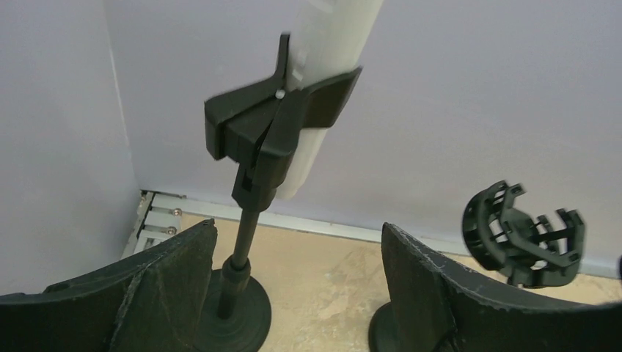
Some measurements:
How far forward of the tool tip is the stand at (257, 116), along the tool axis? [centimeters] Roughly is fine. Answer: Around 2 cm
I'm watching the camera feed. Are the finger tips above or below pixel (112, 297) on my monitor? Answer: Above
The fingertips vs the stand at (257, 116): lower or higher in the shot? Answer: Lower
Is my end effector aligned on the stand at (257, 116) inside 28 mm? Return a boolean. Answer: False
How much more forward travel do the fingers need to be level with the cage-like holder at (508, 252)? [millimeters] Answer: Around 55 mm
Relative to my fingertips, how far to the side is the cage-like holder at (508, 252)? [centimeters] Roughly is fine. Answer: Right 18 cm
